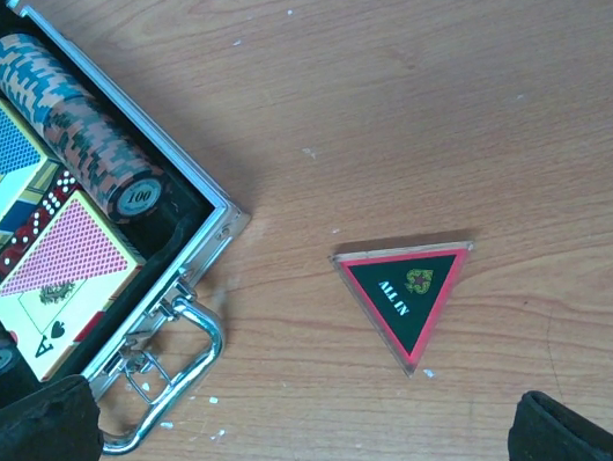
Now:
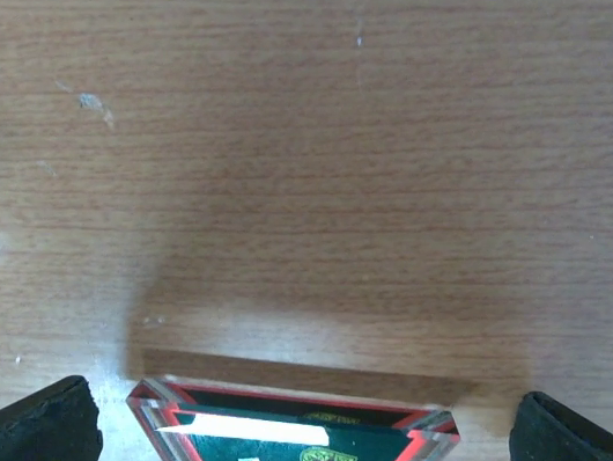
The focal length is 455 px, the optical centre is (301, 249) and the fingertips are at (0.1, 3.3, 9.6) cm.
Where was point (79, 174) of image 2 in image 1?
[302, 178]
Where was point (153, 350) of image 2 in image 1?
[336, 244]
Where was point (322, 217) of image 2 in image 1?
[398, 172]
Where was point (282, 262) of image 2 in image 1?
[386, 193]
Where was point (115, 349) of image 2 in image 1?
[319, 248]
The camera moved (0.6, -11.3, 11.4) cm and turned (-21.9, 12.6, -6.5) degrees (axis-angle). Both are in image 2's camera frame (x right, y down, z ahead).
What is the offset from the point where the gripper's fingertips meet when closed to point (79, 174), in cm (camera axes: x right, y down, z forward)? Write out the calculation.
In image 1: (302, 178)
Lens distortion: small
Without the rotation = (302, 178) rotated by (21.9, -12.6, 6.5) degrees = (212, -32)
Shift in y = -32 - 174 = -206 px
Pixels from centre = -32 - 249 = -281 px
Depth = (focal length · move down - pixels from centre · move ahead) / shift = (455 · (-11.3) - (-281) · 11.4) / (-206) = (-5141.5 - (-3203.4)) / (-206) = -1938.1 / (-206) = 9.4 cm
Right of the camera = (x - centre x) · depth / focal length = (79 - 301) · 9.4 / 455 = -4.6 cm
Down from the camera = (y - centre y) · depth / focal length = (174 - 249) · 9.4 / 455 = -1.5 cm
Offset = (right, down, depth) - fingertips = (-4.6, -1.5, 9.4) - (0.1, 3.3, 9.6) = (-4.7, -4.8, -0.2) cm
Would closing now pinch that exact spot? no
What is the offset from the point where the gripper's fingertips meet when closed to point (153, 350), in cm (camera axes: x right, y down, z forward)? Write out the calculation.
In image 1: (336, 244)
Lens distortion: small
Without the rotation = (336, 244) rotated by (21.9, -12.6, 6.5) degrees = (244, 58)
Shift in y = 58 - 350 = -292 px
Pixels from centre = 58 - 249 = -191 px
Depth = (focal length · move down - pixels from centre · move ahead) / shift = (455 · (-11.3) - (-191) · 11.4) / (-292) = (-5141.5 - (-2177.4)) / (-292) = -2964.1 / (-292) = 10.2 cm
Right of the camera = (x - centre x) · depth / focal length = (153 - 301) · 10.2 / 455 = -3.3 cm
Down from the camera = (y - centre y) · depth / focal length = (350 - 249) · 10.2 / 455 = 2.3 cm
Offset = (right, down, depth) - fingertips = (-3.3, 2.3, 10.2) - (0.1, 3.3, 9.6) = (-3.4, -1.0, 0.6) cm
Would closing now pinch that exact spot? maybe
